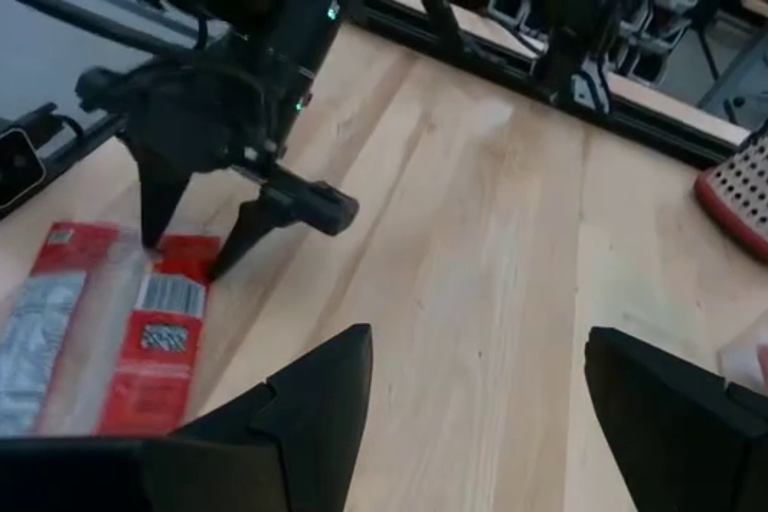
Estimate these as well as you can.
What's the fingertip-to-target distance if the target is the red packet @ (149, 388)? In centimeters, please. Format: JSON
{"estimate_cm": 24}
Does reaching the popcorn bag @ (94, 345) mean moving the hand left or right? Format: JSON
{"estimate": "left"}
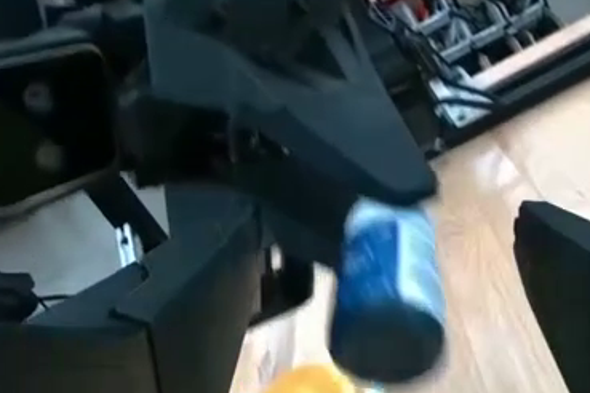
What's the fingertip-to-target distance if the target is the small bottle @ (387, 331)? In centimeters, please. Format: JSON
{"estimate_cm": 2}
